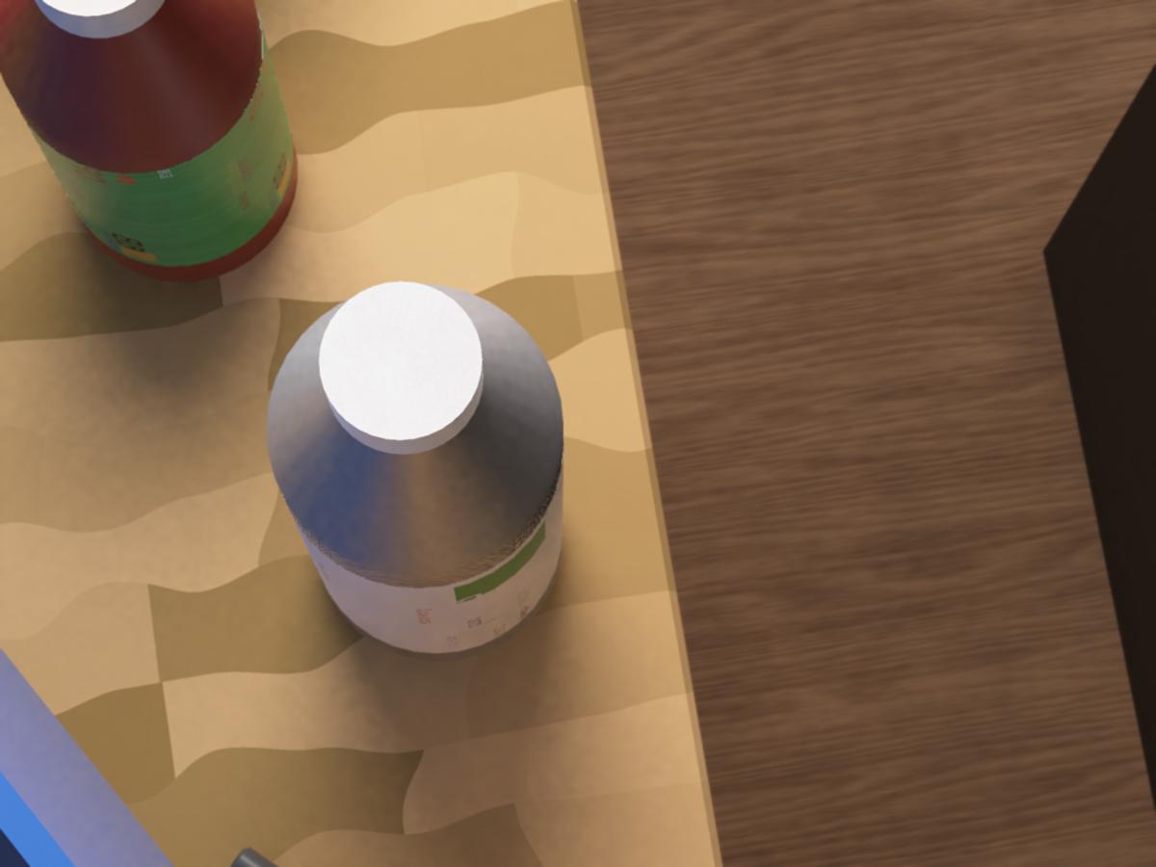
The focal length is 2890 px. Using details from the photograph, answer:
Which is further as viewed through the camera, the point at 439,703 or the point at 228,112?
the point at 439,703

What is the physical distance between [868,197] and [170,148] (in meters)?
1.064

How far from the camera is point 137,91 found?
61.3cm

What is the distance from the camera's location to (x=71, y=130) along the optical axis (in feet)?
2.044

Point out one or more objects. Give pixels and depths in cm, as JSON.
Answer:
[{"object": "bottle", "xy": [423, 466], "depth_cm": 55.5}]

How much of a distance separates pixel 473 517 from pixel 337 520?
27 millimetres

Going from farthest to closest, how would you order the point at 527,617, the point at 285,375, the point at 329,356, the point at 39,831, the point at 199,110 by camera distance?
the point at 527,617 > the point at 199,110 > the point at 285,375 > the point at 329,356 > the point at 39,831

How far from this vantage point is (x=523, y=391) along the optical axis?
0.574 metres

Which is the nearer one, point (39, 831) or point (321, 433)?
point (39, 831)

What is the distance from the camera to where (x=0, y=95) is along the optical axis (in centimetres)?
73.9

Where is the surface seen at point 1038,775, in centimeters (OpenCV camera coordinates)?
(25.3, 18.8, 159.0)

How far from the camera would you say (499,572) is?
612mm

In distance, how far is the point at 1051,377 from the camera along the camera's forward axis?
1638mm

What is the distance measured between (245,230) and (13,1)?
106mm

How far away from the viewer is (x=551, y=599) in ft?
2.338

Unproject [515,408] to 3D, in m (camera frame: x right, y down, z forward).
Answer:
(-0.012, -0.005, 0.569)

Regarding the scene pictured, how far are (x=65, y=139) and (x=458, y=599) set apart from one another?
13.1cm

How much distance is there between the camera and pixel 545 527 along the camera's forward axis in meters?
0.618
